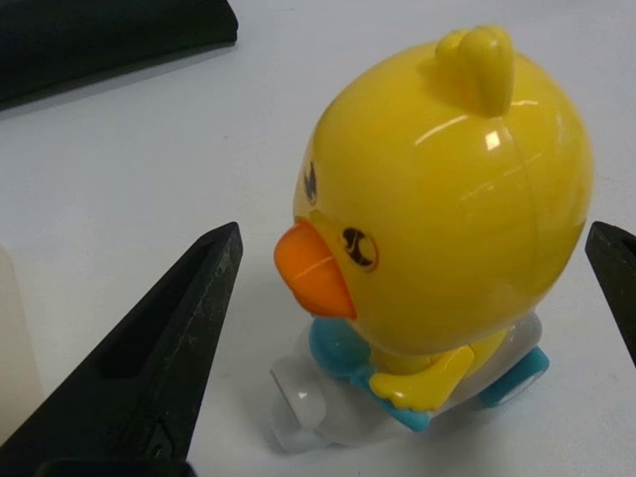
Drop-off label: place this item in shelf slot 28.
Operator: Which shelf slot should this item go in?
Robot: It should go in shelf slot 28.
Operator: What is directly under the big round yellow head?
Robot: A white and blue toy base
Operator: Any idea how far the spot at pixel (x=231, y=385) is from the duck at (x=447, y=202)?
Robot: Around 12.8 cm
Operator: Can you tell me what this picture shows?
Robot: A yellow toy duck with an orange beak sits on a white and blue base on a pale surface, between dark gripper fingers.
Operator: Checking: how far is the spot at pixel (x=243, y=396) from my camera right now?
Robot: Around 16.8 cm
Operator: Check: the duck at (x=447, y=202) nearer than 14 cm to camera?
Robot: Yes
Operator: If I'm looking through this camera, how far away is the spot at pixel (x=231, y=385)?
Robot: Around 17.1 cm
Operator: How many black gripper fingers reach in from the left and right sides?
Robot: Two
